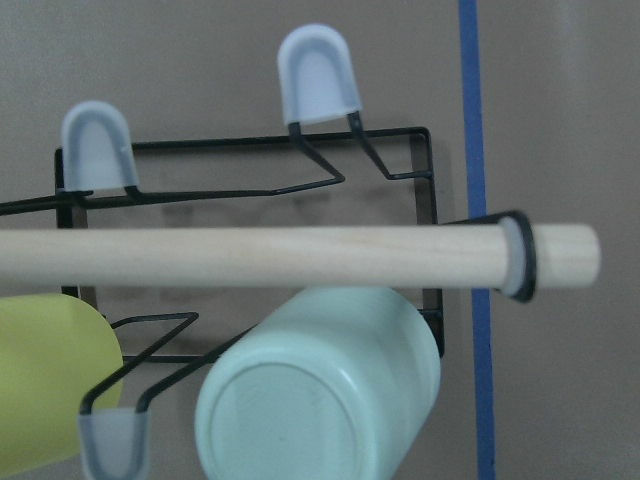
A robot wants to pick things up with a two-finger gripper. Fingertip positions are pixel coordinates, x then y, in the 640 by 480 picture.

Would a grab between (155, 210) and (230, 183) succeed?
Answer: Yes

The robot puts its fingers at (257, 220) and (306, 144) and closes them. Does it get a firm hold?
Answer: No

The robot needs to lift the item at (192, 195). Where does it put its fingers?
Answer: [[171, 237], [215, 157]]

